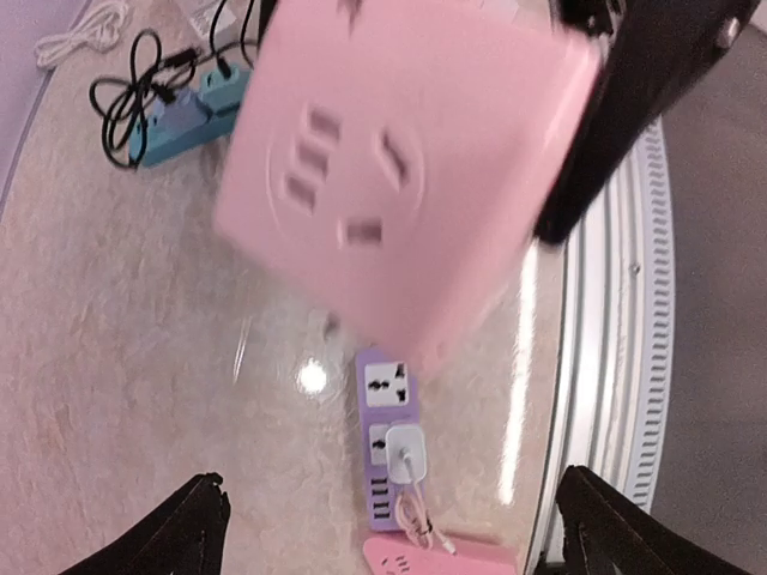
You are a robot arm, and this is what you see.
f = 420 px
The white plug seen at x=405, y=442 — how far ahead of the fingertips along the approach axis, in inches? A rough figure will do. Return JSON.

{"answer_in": 6}

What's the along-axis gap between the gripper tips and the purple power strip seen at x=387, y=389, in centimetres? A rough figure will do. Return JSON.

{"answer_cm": 20}

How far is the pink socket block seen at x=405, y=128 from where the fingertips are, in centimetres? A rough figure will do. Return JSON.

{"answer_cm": 8}

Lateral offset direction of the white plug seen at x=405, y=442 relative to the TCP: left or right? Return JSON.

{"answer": "right"}

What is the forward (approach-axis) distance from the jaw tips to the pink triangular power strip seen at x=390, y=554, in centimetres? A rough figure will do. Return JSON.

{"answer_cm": 12}

